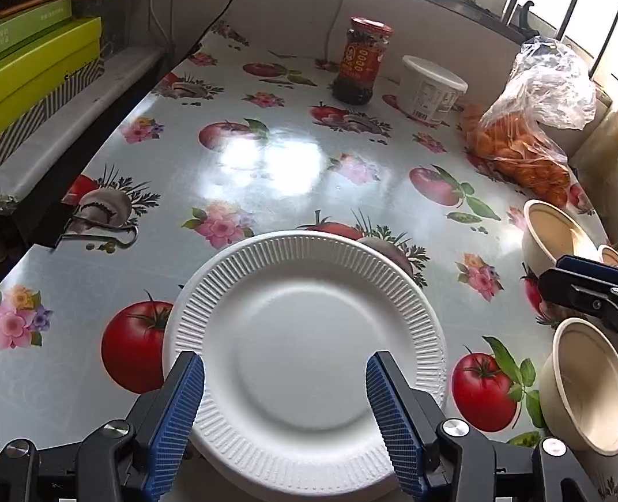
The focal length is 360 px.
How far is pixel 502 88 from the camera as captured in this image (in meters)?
0.634

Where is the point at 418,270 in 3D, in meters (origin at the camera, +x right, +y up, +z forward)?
(0.098, -0.017, 0.305)

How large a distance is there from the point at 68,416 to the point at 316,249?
199 mm

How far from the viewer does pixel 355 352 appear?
0.221 m

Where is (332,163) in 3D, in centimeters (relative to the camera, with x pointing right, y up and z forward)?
(2.7, 9.7, 38.6)

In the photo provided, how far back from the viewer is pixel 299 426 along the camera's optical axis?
18.3cm

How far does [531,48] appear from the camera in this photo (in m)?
0.422

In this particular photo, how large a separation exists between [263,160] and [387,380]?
301 millimetres

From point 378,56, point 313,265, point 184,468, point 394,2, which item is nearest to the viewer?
point 184,468

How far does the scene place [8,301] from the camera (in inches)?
7.07

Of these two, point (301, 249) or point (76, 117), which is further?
point (76, 117)

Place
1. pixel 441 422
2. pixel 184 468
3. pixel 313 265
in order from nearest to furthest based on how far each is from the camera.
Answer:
pixel 441 422 → pixel 184 468 → pixel 313 265

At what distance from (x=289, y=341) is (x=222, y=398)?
57mm

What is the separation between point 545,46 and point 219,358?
2.024 feet

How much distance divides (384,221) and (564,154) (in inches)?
17.49

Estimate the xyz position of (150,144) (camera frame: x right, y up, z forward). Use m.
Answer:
(-0.168, 0.117, 0.341)

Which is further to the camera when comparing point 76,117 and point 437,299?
point 76,117

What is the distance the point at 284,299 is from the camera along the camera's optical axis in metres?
0.232

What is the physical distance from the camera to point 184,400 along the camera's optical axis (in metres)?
0.095

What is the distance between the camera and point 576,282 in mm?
153

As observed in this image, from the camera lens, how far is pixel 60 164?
0.336m

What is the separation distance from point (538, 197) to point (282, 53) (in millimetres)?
543
